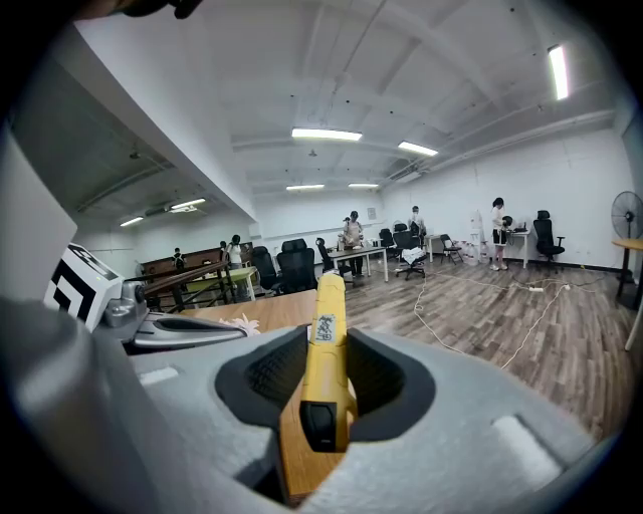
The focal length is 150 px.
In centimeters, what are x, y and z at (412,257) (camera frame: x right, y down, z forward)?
(187.2, 8.3, 299.1)

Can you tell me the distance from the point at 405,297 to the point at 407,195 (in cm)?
465.2

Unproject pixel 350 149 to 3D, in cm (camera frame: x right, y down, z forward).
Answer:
(66.9, -275.2, 351.9)

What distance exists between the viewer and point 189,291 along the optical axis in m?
1.957

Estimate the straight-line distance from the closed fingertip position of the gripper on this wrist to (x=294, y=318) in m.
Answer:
0.625

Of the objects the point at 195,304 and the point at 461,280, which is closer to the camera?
the point at 195,304

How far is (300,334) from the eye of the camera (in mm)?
92

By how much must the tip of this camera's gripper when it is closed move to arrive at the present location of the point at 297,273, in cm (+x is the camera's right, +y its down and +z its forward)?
(-35.2, 21.5, 190.6)

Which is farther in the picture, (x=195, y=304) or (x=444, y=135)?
(x=444, y=135)

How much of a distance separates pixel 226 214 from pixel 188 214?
1.649m

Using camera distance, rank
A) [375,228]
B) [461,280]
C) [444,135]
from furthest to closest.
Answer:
1. [375,228]
2. [444,135]
3. [461,280]

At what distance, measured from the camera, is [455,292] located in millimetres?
1967

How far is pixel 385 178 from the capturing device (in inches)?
212.23

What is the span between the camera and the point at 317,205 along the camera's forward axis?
226.06 inches

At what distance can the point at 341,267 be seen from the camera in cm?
308.5

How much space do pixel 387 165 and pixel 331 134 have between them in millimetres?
3644

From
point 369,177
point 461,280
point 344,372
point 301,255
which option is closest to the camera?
point 344,372

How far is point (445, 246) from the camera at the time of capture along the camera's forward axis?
3.694 meters

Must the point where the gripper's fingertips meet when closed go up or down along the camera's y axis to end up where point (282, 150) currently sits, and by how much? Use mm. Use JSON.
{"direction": "up", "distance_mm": 2705}

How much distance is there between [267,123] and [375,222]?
17.357 ft

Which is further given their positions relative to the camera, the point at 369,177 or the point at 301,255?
the point at 369,177

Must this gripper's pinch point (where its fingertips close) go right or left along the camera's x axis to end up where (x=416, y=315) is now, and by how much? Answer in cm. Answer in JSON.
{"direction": "right", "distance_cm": 117.8}

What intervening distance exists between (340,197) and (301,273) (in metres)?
4.773

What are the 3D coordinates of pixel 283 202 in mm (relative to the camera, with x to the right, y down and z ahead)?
(-1529, -1928, 5441)

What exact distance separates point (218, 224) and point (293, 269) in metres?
4.834

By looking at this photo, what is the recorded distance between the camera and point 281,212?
544.6 cm

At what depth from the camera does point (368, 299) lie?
2471 mm
